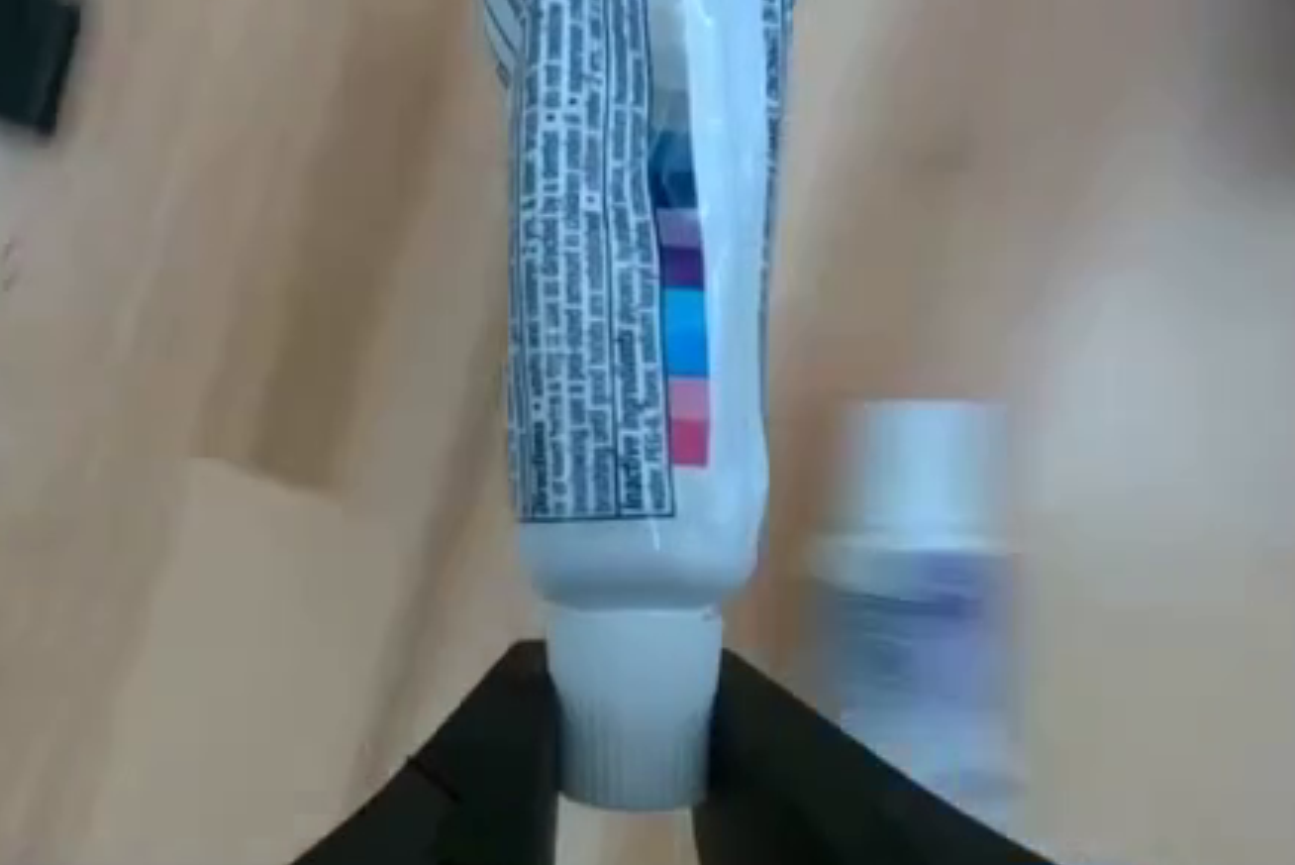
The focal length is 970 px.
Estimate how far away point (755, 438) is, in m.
0.09
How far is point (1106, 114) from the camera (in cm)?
14.5
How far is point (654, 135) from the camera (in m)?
0.08
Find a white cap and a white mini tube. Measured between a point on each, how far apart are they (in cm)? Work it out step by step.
White cap: pixel (634, 655), depth ≈ 8.7 cm
White mini tube: pixel (640, 66), depth ≈ 8.5 cm
Gap across the image ≈ 5.2 cm
Depth gap = 8.7 - 8.5 = 0.2 cm
Total distance = √(gap across the image² + depth gap²) = √(5.2² + 0.2²) = 5.2 cm
